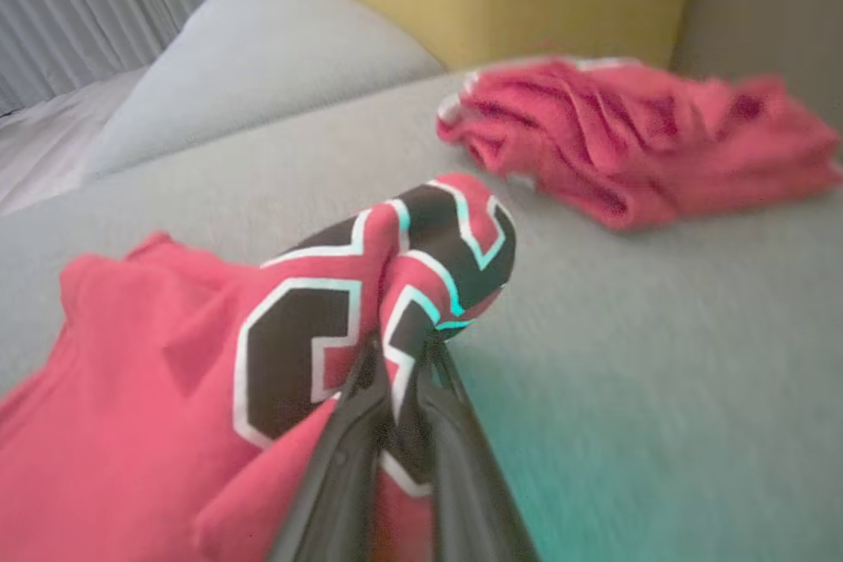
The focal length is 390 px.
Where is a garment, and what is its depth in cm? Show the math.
Position in the image: (649, 145)
Endpoints: (640, 227), (643, 65)
Apparent size = √((643 - 640)² + (227 - 65)²) = 162 px
True size ≈ 7.1 cm
Depth = focal length · true size / apparent size = 390 · 7.1 / 162 = 17.1 cm
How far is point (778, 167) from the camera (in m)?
0.17
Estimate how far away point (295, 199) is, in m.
0.24
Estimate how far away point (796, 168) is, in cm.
17.4
